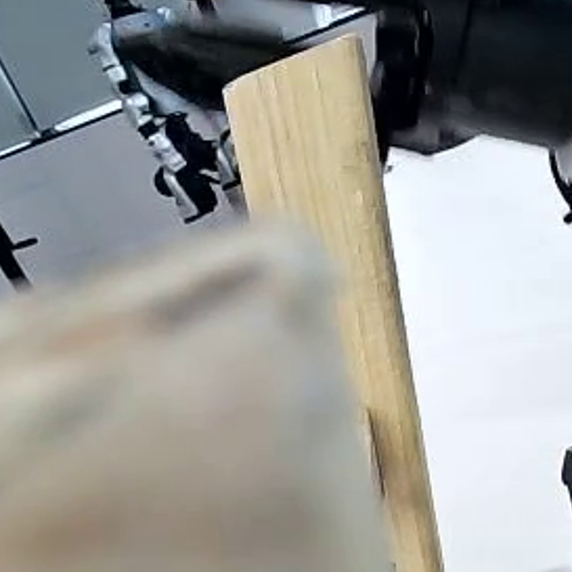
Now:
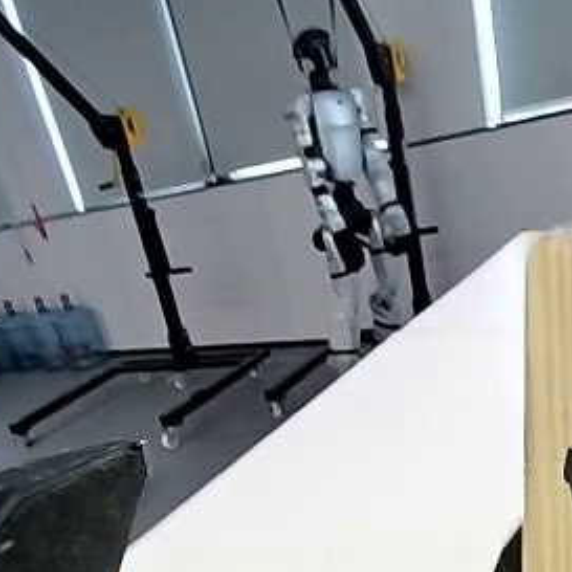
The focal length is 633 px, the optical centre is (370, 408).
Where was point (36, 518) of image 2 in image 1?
on the gripper
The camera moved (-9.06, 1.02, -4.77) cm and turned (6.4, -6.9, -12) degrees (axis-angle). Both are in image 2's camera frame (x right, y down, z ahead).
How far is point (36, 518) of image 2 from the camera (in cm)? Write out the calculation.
In image 1: it moves with the camera, so can't triangulate
Depth by eye ≈ 7.1 cm
